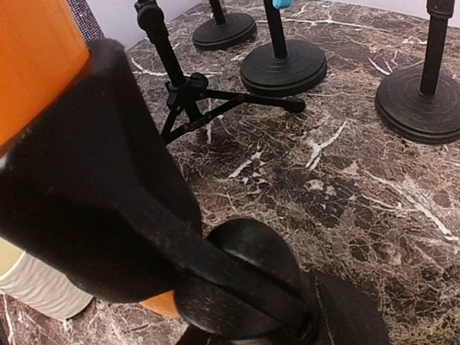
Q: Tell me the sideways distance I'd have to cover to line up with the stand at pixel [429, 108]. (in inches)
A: right 6.1in
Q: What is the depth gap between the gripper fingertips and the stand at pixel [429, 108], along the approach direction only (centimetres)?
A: approx. 18.6cm
